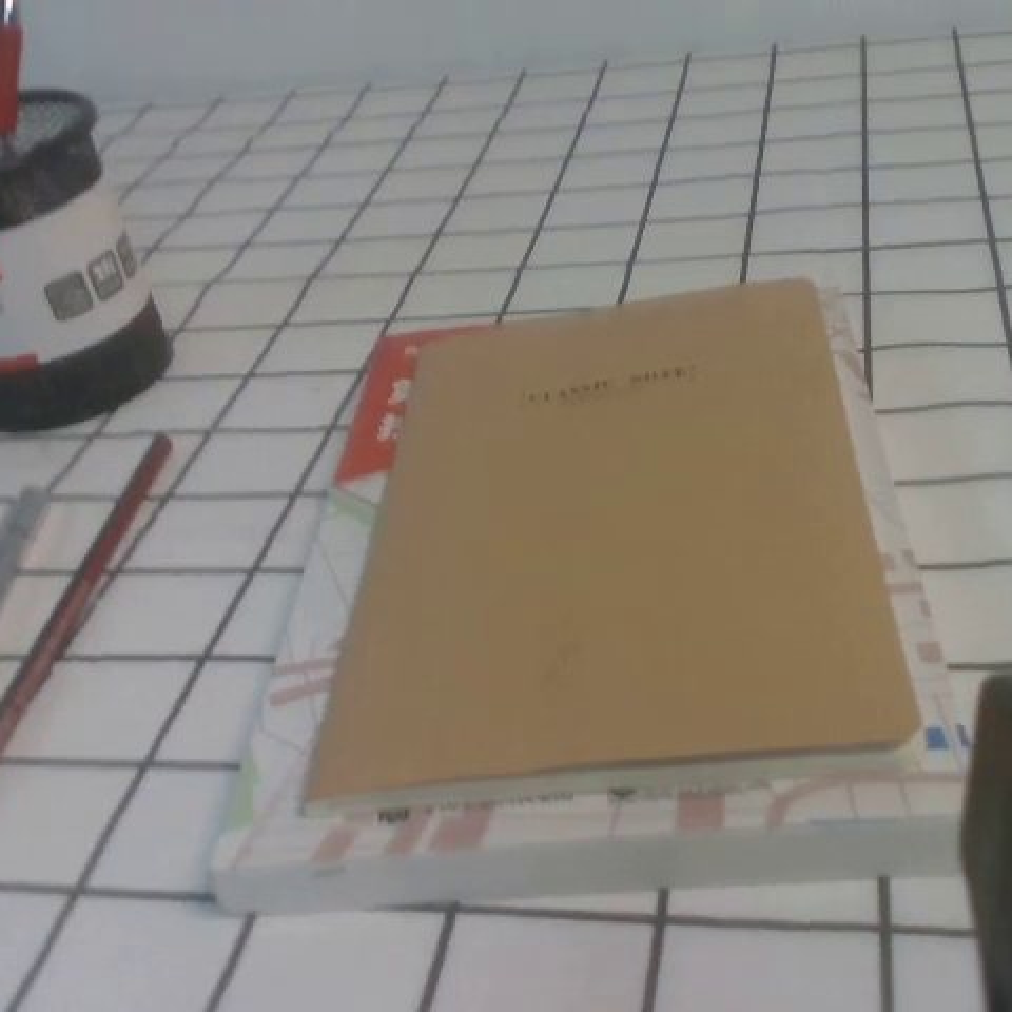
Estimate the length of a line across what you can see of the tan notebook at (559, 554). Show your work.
Real span ~ 14.2 cm
Opposite edges: (366, 575), (869, 521)
Span in pixels = sqrt((869 - 366)**2 + (575 - 521)**2) = 506 px
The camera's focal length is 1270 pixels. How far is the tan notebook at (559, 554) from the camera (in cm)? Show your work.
Distance = focal length * real span / span in pixels = 1270 * 14.2 / 506 = 35.6 cm
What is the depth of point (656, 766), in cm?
29.2
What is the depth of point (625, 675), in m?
0.313
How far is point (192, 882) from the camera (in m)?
0.317
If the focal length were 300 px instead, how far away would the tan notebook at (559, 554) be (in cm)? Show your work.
Distance = focal length * real span / span in pixels = 300 * 14.2 / 506 = 8.4 cm
